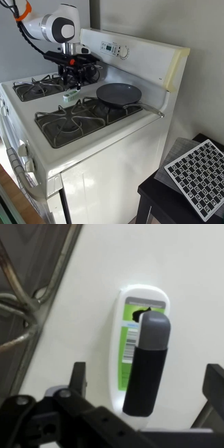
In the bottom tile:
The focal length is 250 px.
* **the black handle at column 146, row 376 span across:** 1.9 centimetres
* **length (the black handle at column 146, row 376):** 6.6 centimetres
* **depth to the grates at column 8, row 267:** 15.6 centimetres
